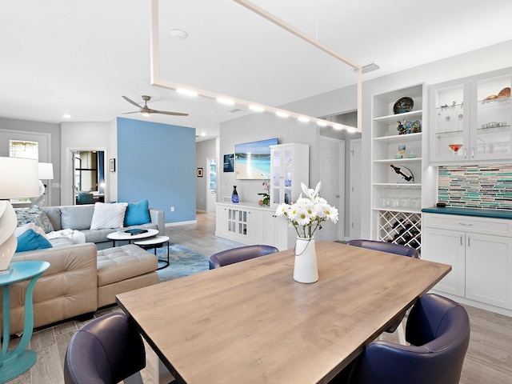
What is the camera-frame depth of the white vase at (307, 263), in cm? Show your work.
Edges: (308, 238), (305, 283)
Actual span across the line of sight ~ 23.3 cm
Span in pixels = sqrt((308 - 305)**2 + (283 - 238)**2) = 45 px
Focal length ~ 280 px
Depth = focal length * actual span / span in pixels = 280 * 23.3 / 45 = 145.0 cm
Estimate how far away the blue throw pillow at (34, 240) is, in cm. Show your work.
Edges: (15, 251), (52, 245)
Actual span across the line of sight ~ 31.4 cm
Span in pixels = sqrt((52 - 15)**2 + (251 - 245)**2) = 37 px
Depth = focal length * actual span / span in pixels = 280 * 31.4 / 37 = 237.6 cm
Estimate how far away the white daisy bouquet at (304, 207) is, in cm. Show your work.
Edges: (274, 215), (321, 187)
Actual span across the line of sight ~ 28.6 cm
Span in pixels = sqrt((321 - 274)**2 + (215 - 187)**2) = 55 px
Depth = focal length * actual span / span in pixels = 280 * 28.6 / 55 = 145.6 cm
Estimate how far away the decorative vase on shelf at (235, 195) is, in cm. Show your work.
Edges: (235, 185), (235, 203)
Actual span across the line of sight ~ 38.5 cm
Span in pixels = 203 - 185 = 18 px
Depth = focal length * actual span / span in pixels = 280 * 38.5 / 18 = 598.9 cm
